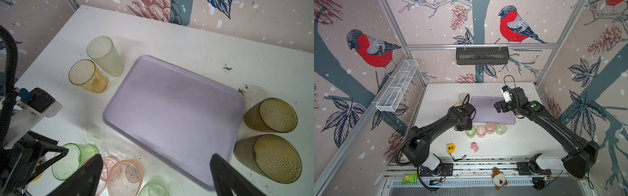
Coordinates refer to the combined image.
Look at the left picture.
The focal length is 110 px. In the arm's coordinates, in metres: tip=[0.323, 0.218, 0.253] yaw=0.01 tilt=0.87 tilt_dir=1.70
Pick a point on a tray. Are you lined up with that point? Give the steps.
Tray: pixel (169, 104)
Going straight down, the gripper lands at: (166, 149)
Gap right in the image ≈ 0.015 m
Gap up in the image ≈ 0.122 m
Image right, in the arm's axes = (cos(yaw), sin(yaw)) = (cos(0.01), sin(0.01)) = (1.000, 0.010)
Image up, in the arm's axes = (-sin(yaw), cos(yaw)) = (-0.010, 1.000)
Move = gap right × image right + gap up × image up = 0.015 × (1.000, 0.010) + 0.122 × (-0.010, 1.000) = (0.014, 0.122) m
Goal = tip + move = (0.323, 0.218) + (0.014, 0.122) = (0.337, 0.340) m
Distance to move = √(0.014² + 0.122²) = 0.123 m
Lined up (within 0.02 m)? 0.123 ≥ 0.02, so no
